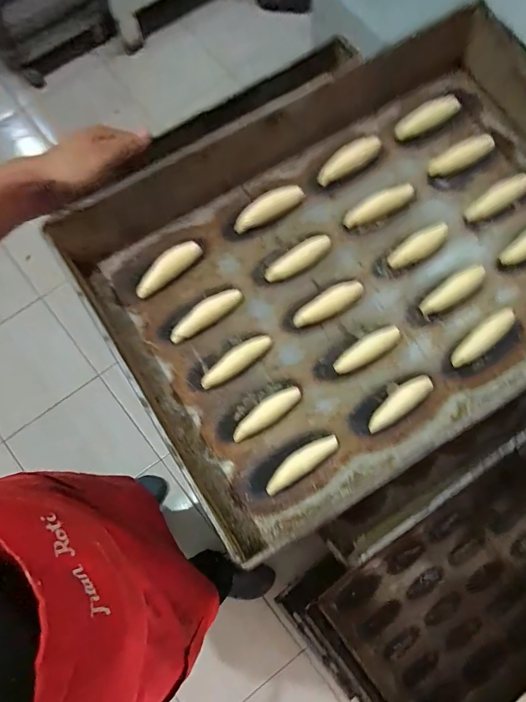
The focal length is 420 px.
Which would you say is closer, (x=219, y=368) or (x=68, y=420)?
(x=219, y=368)

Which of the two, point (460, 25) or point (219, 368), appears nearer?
point (219, 368)

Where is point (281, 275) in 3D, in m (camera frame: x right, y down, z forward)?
(0.022, -0.069, 0.451)

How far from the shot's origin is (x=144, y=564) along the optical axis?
552mm

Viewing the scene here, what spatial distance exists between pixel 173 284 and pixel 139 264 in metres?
0.045

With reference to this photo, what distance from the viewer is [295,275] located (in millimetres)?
455

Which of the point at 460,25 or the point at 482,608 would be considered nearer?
the point at 460,25

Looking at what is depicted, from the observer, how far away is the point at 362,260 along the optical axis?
0.456 meters

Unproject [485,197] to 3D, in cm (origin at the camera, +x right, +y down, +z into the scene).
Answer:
(23.6, -15.3, 46.8)

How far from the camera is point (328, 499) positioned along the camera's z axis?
0.356 meters

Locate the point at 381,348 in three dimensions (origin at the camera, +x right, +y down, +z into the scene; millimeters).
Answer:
(116, 2, 405)

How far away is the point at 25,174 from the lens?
0.475 m

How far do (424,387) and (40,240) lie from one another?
6.126 feet

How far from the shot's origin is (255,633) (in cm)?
120.7

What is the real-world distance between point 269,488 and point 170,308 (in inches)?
8.32

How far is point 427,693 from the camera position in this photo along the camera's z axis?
64.3 centimetres

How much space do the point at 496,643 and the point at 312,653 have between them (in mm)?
654

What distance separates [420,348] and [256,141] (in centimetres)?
28.8

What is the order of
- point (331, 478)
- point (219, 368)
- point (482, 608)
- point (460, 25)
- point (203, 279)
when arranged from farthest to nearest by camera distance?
1. point (482, 608)
2. point (460, 25)
3. point (203, 279)
4. point (219, 368)
5. point (331, 478)

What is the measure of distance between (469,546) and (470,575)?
0.196ft

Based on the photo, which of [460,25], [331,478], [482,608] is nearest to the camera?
[331,478]

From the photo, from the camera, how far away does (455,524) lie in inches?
30.43

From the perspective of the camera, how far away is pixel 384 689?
2.148 ft
